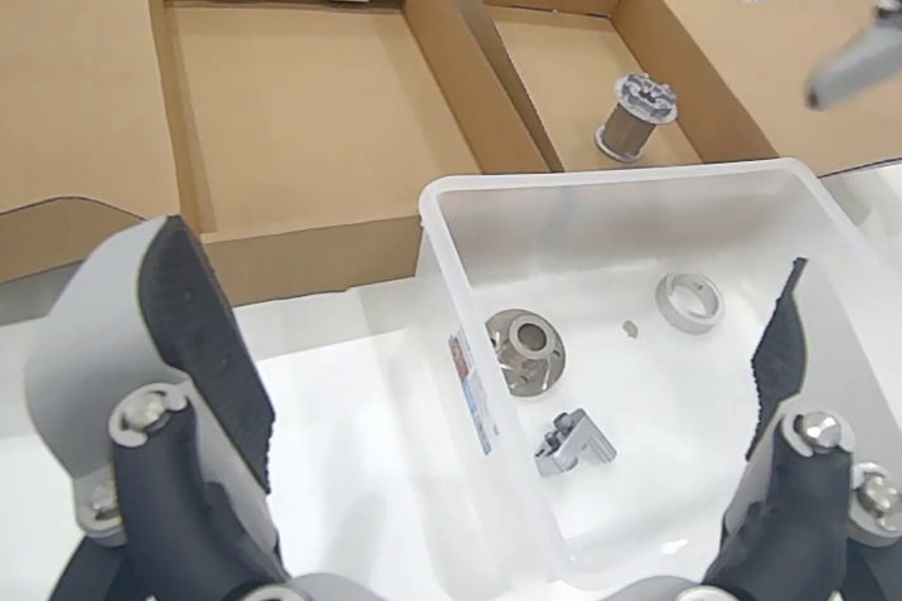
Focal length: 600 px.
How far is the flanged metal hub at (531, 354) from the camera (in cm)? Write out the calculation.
Real size ≈ 5.4 cm
Edges: (515, 308), (544, 391)
Size in the image = √((544 - 515)² + (391 - 308)²) = 88 px
Depth = focal length · real size / size in the image = 600 · 5.4 / 88 = 36.8 cm
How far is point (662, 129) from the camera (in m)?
0.57
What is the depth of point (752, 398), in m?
0.41
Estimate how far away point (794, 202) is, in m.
0.43
